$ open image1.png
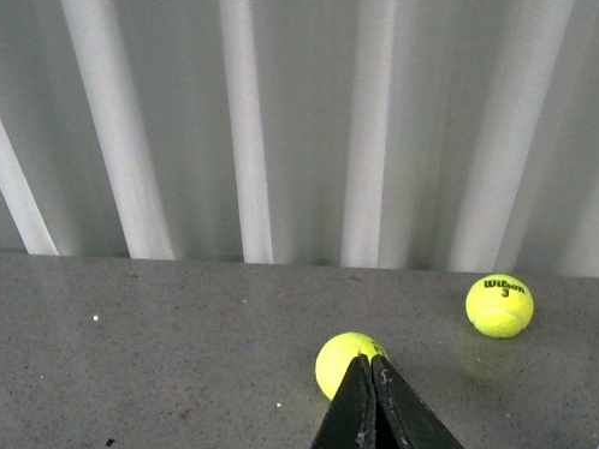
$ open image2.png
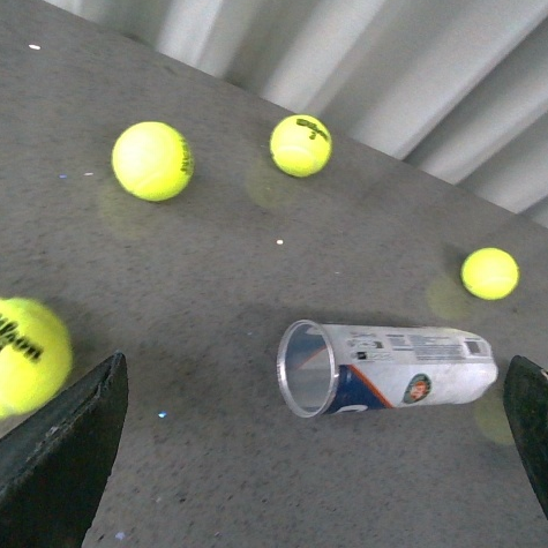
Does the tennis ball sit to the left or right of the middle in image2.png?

left

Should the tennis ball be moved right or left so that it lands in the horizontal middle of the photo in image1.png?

left

